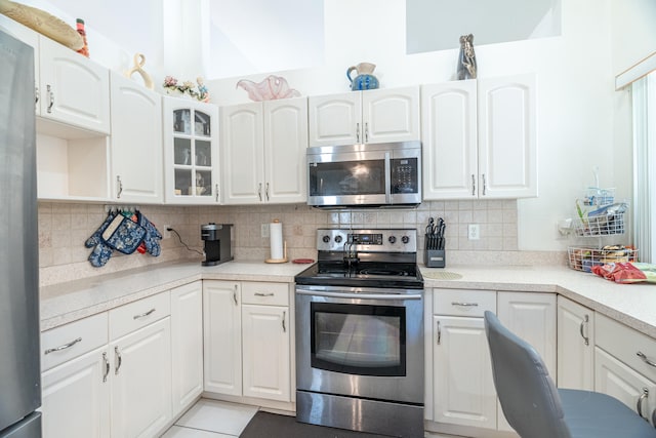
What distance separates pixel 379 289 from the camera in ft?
5.56

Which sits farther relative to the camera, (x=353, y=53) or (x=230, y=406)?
(x=353, y=53)

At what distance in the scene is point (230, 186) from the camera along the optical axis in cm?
230

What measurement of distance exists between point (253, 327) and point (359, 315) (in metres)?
0.69

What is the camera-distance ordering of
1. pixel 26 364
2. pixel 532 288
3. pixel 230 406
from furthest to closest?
pixel 230 406
pixel 532 288
pixel 26 364

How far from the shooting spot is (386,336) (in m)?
1.72

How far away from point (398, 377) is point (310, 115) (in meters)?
1.79

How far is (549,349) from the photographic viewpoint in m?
1.57

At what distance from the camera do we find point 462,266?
212 cm

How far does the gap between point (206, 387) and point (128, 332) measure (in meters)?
0.78

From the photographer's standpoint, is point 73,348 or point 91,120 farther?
point 91,120

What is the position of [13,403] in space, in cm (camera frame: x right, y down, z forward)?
(-87, 51, 82)

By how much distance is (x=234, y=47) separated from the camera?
9.87ft

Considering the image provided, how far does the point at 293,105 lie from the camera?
2158 mm

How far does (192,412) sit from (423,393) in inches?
58.2

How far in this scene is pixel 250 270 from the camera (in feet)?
6.66

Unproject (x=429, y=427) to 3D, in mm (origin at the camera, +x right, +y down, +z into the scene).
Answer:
(611, 1247, 1767)

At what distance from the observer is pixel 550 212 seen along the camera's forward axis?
207 centimetres

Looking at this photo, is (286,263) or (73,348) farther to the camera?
(286,263)

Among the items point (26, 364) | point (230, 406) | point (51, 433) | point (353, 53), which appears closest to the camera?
point (26, 364)

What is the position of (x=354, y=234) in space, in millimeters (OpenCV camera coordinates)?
(201, 118, 2262)

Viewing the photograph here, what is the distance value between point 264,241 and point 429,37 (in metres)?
2.17

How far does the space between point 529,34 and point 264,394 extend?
324cm
